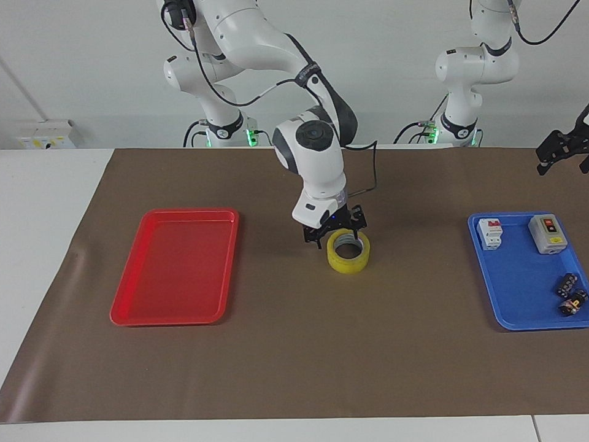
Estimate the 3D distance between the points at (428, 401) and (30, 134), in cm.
216.0
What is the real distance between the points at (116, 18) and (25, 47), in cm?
42.7
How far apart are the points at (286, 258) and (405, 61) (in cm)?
114.9
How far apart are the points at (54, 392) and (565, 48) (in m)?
2.139
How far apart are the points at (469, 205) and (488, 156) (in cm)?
22.7
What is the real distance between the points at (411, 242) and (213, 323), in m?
0.550
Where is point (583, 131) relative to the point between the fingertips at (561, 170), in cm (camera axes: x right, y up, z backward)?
-2.7, 5.1, 11.3
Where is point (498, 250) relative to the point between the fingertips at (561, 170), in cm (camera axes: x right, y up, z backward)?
-2.0, -18.0, -26.2
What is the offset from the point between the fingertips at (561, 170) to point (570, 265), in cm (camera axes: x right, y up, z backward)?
15.8, -21.8, -23.5
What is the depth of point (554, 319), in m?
0.909
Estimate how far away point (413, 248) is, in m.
1.026
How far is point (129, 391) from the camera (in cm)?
80.2
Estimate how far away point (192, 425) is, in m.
0.771
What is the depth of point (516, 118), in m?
1.975
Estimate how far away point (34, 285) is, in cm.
93.8
